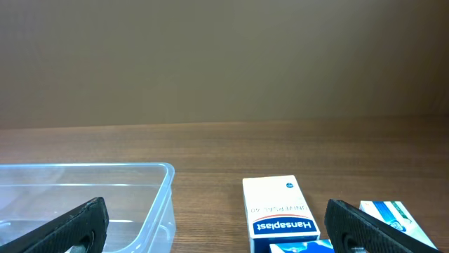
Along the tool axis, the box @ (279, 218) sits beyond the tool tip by 13.6 cm.
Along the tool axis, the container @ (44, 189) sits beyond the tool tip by 17.9 cm.
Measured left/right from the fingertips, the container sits 25.3 cm to the left.
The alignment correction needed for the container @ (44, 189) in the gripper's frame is 25.3 cm to the left and 14.3 cm down.
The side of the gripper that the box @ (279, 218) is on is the right.
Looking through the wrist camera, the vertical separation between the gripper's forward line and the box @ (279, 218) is 14.8 cm down.
